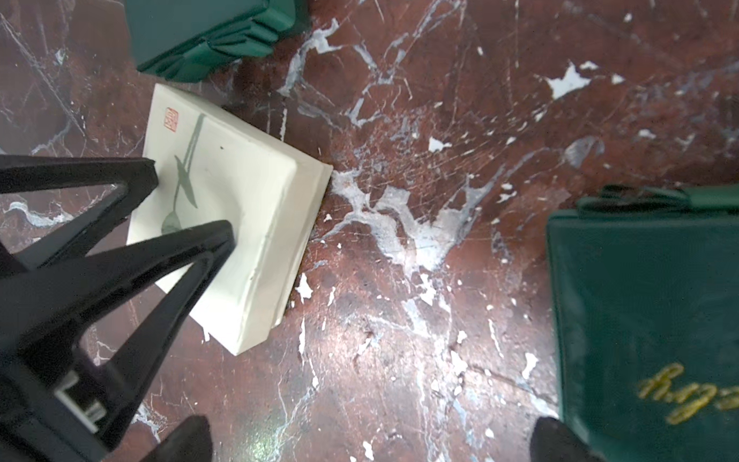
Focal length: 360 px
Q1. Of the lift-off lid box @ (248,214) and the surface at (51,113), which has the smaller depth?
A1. The lift-off lid box @ (248,214).

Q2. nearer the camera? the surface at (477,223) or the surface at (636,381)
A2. The surface at (636,381).

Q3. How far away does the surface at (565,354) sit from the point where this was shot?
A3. 10.4cm.

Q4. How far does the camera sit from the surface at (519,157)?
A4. 13.8cm.

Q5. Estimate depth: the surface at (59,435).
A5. 9.9cm.

